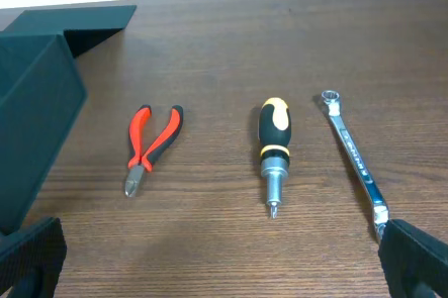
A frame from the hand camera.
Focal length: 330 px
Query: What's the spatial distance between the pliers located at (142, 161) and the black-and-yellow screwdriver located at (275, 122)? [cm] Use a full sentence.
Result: The distance separating the pliers located at (142, 161) and the black-and-yellow screwdriver located at (275, 122) is roughly 12.3 centimetres.
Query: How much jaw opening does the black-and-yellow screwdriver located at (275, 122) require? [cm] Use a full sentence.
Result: The black-and-yellow screwdriver located at (275, 122) is approximately 2.3 centimetres in width.
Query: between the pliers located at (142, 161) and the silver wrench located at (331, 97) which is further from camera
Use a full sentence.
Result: From the camera's viewpoint, the farther of the pliers located at (142, 161) and the silver wrench located at (331, 97) is the silver wrench.
